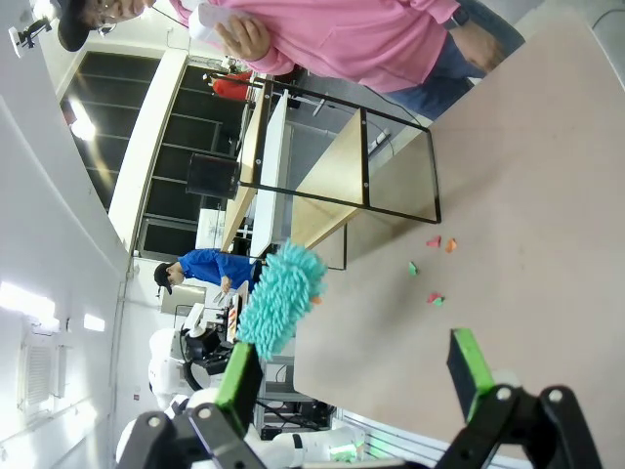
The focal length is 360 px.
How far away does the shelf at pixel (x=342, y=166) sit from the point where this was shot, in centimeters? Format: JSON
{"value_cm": 61.6}

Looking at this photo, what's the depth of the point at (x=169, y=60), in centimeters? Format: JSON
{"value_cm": 510.6}

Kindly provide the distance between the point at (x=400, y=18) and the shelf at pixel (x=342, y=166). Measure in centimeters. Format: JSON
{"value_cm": 30.7}

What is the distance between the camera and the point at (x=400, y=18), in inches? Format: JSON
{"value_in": 21.5}

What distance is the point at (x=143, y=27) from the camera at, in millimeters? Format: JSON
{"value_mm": 4524}

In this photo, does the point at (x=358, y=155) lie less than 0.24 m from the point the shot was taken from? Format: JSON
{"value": false}

